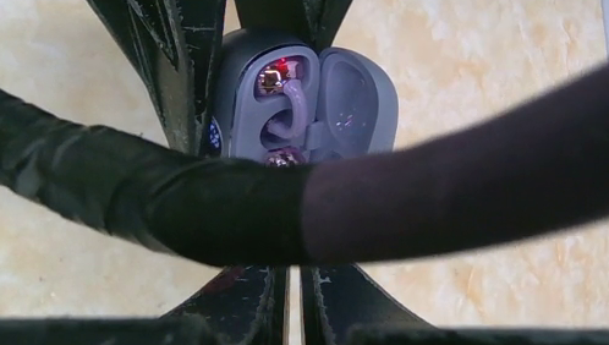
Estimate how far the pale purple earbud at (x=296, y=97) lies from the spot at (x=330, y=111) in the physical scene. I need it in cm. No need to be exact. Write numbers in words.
Two centimetres.
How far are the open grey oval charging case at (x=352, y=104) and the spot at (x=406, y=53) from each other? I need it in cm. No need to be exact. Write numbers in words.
Thirty-four centimetres.
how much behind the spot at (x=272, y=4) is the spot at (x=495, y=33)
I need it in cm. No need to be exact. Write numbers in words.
Thirty-six centimetres.
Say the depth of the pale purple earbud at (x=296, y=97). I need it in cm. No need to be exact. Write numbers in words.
Thirteen centimetres.
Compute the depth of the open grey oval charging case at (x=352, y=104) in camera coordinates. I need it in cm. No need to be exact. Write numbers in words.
Fourteen centimetres.
